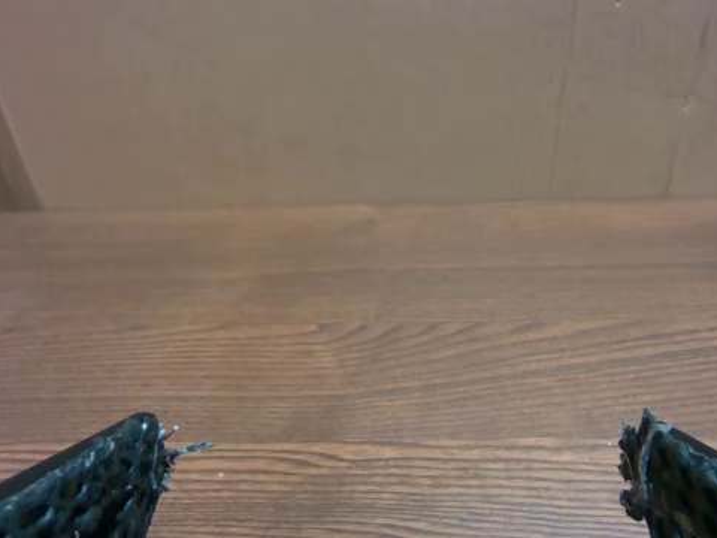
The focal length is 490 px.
Input: Depth estimate for the brown wall @ (372, 90), please. Report lengths in cm.
Output: 55.7
Input: What's the distance to the spot at pixel (607, 489) from the camera position? Report lengths in cm.
Output: 25.4
Input: The spot at pixel (702, 138) is less than 41cm from camera, true? Reply YES or NO.
Output: NO
Input: Find the real distance, not the image one, between the spot at pixel (47, 496) and the brown wall @ (372, 90). Report lengths in cm.
Output: 54.5
Input: What's the camera depth reading for the spot at pixel (514, 87)? Report lengths in cm.
Output: 53.7
Input: depth of the spot at pixel (24, 205)
Report lengths in cm.
Output: 68.2
Input: If I'm looking through this camera, how far away is the spot at pixel (47, 496)? Report lengths in cm.
Output: 7.0
Input: Need depth of the spot at pixel (166, 419) from the camera. Report lengths in cm.
Output: 33.4
